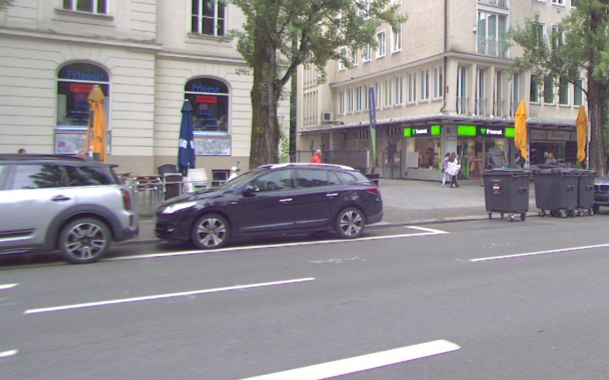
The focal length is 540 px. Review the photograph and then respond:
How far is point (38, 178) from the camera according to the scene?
28.3ft

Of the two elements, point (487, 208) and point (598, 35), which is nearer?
point (487, 208)

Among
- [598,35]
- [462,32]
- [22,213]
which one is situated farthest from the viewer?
[462,32]

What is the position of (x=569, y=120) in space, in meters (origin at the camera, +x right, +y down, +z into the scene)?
(15.03, -3.73, 28.46)

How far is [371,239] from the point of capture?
9.89 meters

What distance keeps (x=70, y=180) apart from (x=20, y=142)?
39.7 feet

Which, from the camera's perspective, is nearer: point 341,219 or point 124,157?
point 341,219

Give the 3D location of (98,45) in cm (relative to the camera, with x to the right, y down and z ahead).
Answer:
(-715, -494, 1995)

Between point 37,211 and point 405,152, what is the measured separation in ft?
80.0

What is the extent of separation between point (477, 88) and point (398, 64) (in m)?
5.18

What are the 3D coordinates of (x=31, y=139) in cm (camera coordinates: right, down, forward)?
(-896, -170, 1950)

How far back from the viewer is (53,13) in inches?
764

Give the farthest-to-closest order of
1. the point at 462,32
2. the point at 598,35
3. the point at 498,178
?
the point at 462,32, the point at 598,35, the point at 498,178

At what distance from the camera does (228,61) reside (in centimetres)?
2304

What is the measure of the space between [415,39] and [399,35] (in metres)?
1.79

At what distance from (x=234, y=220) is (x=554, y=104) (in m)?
26.2

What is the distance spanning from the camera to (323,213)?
10604 millimetres

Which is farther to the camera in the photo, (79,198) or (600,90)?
(600,90)

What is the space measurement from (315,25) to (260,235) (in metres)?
6.35

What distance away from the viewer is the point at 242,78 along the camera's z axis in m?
23.3

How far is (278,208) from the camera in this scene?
10.3 metres

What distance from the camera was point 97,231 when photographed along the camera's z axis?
29.2 ft

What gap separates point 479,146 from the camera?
29.4 metres
